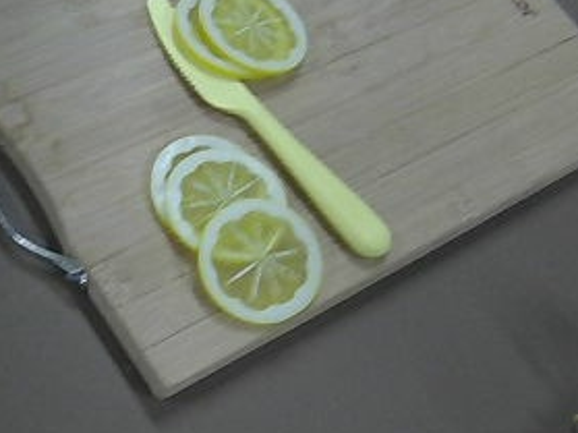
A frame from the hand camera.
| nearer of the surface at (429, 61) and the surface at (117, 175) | surface at (117, 175) |
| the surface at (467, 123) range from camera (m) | 0.517 |
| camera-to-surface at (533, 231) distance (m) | 0.518 |
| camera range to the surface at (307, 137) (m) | 0.481 |
